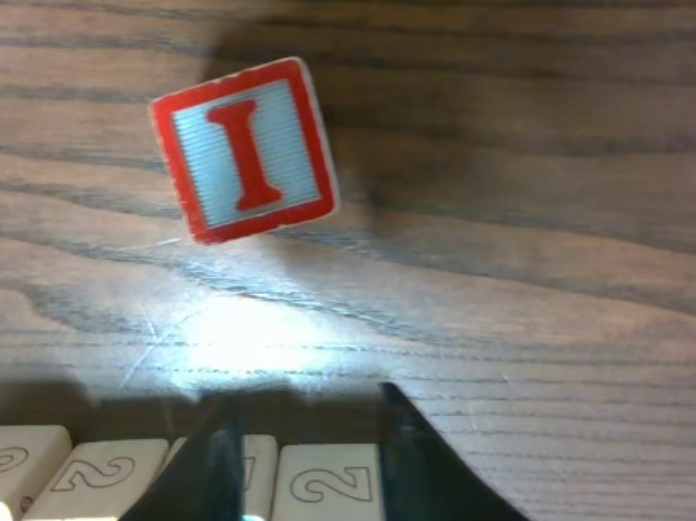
How much is the width of the cube at (x=238, y=125)? -> 1.2 in
What's the camera depth reading for the cube at (x=238, y=125)? -> 3.6 in
